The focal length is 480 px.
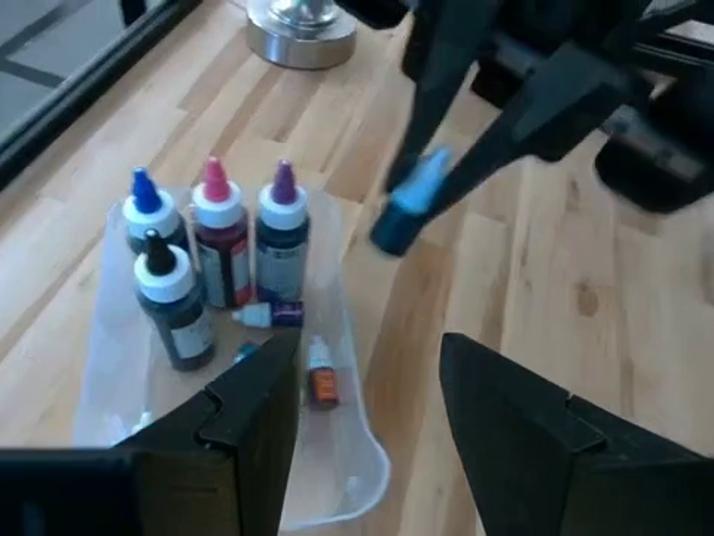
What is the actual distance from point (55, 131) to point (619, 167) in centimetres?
43.7

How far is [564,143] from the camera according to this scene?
198 mm

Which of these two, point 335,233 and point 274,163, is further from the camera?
point 274,163

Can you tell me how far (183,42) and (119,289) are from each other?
13.14 inches

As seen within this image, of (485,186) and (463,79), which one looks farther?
(485,186)

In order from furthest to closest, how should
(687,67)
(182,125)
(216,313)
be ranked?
(687,67) > (182,125) > (216,313)

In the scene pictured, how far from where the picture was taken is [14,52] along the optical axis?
70.73 inches

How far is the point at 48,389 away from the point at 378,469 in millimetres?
212

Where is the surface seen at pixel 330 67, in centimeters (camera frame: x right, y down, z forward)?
(-3.0, -22.6, 54.5)

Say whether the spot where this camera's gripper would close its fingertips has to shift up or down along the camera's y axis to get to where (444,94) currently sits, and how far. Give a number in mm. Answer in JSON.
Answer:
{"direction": "up", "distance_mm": 86}

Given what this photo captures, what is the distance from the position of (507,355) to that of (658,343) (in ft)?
0.43

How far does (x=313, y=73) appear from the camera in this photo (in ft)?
1.76

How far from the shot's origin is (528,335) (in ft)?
1.23

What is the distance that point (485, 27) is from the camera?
182 mm

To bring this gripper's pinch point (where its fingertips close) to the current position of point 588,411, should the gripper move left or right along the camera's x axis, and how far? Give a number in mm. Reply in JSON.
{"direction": "right", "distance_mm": 28}

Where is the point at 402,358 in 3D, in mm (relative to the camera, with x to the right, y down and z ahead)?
(32, 64, 345)

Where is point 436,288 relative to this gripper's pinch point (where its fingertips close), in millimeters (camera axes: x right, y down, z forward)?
(57, -4, 276)

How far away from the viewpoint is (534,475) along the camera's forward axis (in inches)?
2.75

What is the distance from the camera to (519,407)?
7.3cm

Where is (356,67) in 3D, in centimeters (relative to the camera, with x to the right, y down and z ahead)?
(-0.2, -23.0, 55.7)

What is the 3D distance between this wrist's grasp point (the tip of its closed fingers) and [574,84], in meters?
0.13

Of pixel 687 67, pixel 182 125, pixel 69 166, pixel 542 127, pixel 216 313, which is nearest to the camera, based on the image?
pixel 542 127

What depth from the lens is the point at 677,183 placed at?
0.20 meters

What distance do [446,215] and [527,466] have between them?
0.38 meters

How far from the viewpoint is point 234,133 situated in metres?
0.46

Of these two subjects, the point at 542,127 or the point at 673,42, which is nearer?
the point at 542,127

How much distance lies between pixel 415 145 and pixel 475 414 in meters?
0.12
